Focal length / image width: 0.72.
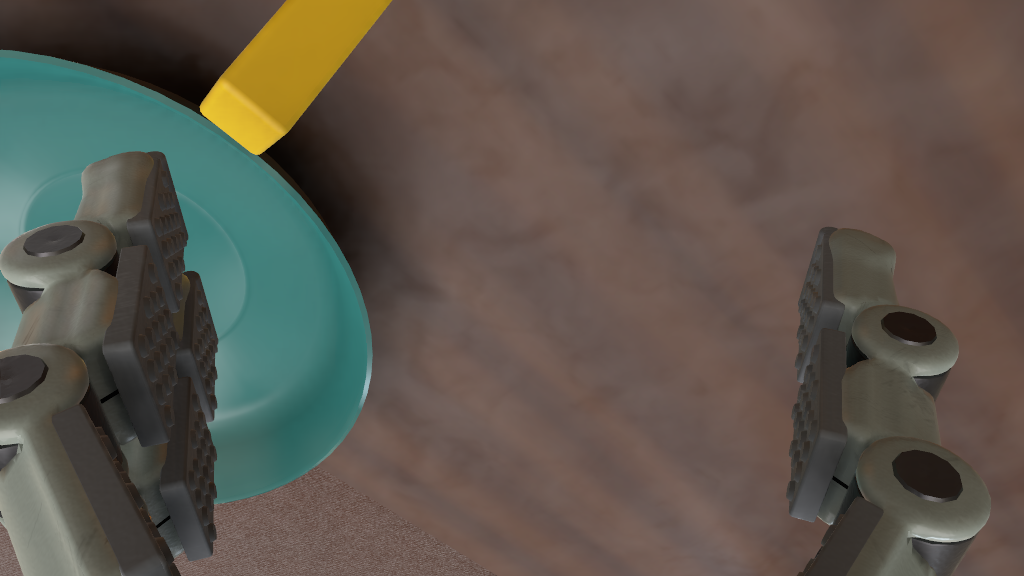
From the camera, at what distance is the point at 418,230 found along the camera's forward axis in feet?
1.058

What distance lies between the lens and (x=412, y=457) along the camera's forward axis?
1.337ft

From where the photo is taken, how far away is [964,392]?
0.372 meters

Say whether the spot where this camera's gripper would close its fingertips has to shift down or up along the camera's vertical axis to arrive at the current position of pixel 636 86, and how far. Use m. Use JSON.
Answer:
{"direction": "up", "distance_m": 0.071}

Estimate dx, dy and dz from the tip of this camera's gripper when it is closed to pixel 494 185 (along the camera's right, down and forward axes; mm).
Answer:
(-5, -37, 163)

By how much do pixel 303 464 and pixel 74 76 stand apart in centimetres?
18.2

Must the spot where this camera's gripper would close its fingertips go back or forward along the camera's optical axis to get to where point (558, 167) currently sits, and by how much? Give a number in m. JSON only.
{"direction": "forward", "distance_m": 0.158}

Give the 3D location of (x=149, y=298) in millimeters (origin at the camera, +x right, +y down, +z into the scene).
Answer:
(-49, 1, 101)

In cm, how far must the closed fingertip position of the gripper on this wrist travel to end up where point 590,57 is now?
15.7

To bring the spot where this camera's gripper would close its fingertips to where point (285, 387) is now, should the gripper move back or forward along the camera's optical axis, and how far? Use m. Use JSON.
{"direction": "forward", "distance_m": 0.208}

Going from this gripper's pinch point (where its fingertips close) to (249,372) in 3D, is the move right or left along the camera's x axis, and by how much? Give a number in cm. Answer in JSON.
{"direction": "left", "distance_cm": 12.3}

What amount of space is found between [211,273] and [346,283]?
0.273 ft

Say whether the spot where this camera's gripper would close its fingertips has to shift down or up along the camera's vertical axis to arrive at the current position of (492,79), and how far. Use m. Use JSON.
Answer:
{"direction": "up", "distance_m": 0.073}

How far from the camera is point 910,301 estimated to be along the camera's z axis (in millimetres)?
340

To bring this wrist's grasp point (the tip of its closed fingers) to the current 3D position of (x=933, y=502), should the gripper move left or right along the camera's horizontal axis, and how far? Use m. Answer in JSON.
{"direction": "right", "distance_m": 0.052}

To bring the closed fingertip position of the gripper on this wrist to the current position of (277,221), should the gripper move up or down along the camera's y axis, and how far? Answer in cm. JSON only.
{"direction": "up", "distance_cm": 2.2}

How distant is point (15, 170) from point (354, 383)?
158 mm

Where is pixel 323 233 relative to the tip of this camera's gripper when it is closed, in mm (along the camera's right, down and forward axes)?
(-64, -14, 118)

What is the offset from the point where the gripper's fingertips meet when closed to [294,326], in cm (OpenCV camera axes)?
(-9.6, 2.3, 19.1)

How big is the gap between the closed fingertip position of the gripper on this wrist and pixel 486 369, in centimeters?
22.8
